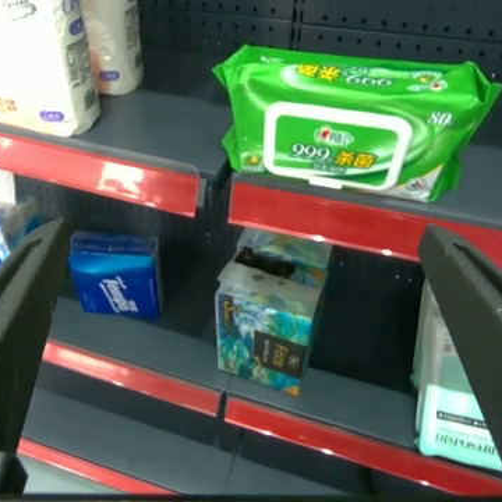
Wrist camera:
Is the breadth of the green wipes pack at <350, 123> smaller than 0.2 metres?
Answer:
Yes
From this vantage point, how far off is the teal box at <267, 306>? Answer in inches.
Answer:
23 inches
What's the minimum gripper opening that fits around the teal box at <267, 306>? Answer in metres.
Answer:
0.13 metres
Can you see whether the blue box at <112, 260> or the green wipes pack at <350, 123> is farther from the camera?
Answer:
The blue box
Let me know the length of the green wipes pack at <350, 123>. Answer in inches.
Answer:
7 inches
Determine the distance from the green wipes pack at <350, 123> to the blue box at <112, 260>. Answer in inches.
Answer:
19 inches
